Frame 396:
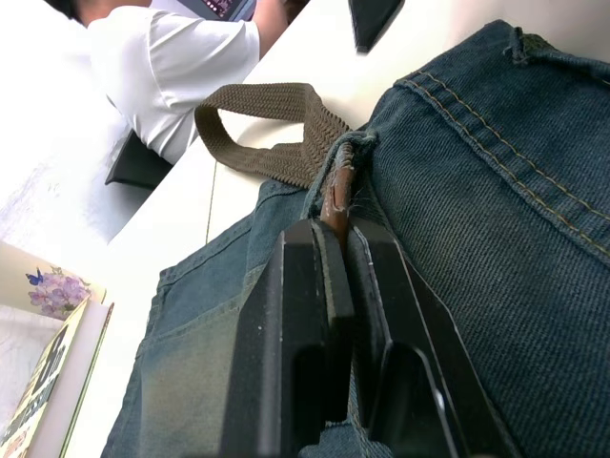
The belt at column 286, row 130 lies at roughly 32.5cm from the camera.
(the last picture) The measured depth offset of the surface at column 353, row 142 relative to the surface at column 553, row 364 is 4.5cm.
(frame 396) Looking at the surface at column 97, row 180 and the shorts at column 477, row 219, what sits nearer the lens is the shorts at column 477, row 219.
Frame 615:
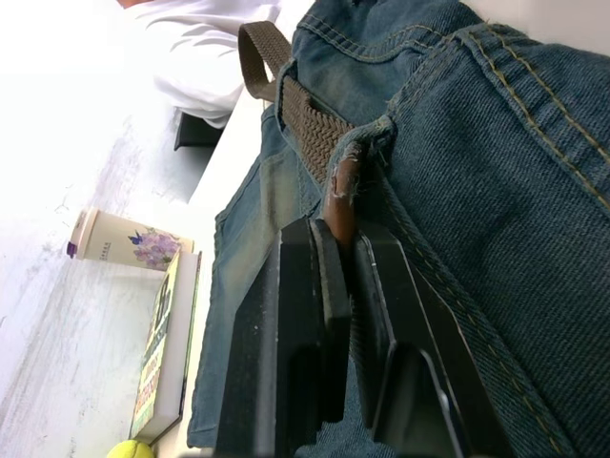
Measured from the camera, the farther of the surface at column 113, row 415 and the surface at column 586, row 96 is the surface at column 113, row 415.
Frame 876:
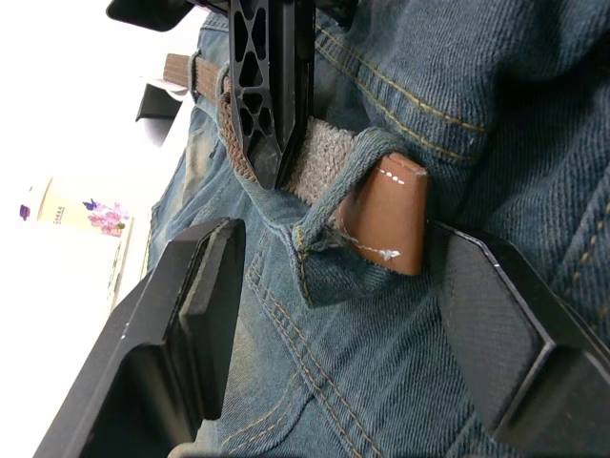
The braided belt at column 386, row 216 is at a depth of 9.4cm.
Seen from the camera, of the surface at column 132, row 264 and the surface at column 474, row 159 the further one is the surface at column 132, row 264.
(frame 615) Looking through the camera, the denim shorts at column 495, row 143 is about 9.3cm away.
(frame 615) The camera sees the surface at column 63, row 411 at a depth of 51.7cm.
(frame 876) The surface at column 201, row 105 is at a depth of 39.4cm.
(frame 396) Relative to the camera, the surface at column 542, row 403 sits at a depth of 7.3cm.
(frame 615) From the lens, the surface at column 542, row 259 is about 8.1cm away.
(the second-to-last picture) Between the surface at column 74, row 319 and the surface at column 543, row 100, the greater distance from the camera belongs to the surface at column 74, row 319.
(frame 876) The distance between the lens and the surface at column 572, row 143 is 8.1cm.
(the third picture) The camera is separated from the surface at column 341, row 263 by 10.6cm.
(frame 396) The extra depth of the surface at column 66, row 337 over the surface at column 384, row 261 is 39.8cm.
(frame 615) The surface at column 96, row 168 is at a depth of 77.8cm.
